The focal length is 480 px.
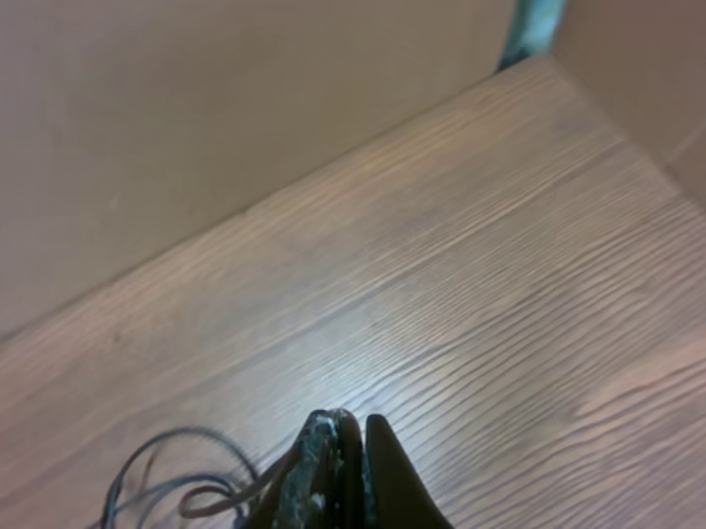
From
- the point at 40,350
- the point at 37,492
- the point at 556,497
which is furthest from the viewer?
the point at 40,350

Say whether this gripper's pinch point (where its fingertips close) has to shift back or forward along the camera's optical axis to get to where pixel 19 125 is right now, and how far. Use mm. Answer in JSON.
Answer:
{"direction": "forward", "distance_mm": 262}

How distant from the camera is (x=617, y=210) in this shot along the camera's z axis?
0.52 meters

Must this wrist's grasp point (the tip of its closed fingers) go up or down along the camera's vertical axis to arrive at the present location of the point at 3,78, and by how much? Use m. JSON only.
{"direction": "up", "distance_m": 0.161}

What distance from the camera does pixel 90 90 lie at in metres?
0.36

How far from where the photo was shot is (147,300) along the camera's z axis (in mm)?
544

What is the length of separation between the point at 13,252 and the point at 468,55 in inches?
20.51

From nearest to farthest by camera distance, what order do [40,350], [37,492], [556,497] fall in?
[556,497], [37,492], [40,350]

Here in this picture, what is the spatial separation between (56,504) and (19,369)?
154mm

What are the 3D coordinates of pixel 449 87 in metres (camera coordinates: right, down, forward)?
(0.119, -0.220, 0.586)

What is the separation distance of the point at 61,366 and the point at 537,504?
509 mm

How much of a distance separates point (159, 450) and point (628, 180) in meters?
0.59

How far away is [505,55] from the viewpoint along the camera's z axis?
58.7 cm

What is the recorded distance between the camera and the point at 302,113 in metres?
0.49

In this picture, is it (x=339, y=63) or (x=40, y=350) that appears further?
(x=40, y=350)

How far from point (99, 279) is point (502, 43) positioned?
0.55 m

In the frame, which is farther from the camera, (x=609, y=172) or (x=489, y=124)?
(x=489, y=124)

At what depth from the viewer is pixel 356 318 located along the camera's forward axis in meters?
0.51

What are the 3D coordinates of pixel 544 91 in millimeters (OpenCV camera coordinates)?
(242, -218, 592)

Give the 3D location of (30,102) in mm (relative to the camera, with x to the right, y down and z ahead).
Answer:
(-234, -118, 346)

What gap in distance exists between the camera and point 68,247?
0.48m

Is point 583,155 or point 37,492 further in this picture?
point 583,155

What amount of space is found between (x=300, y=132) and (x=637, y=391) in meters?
0.43

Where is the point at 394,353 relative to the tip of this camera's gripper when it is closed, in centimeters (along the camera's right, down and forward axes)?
(4.2, 5.7, 39.7)

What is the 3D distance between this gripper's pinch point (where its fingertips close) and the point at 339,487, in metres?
0.02

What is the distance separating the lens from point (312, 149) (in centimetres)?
55.0

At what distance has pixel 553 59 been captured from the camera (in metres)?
0.60
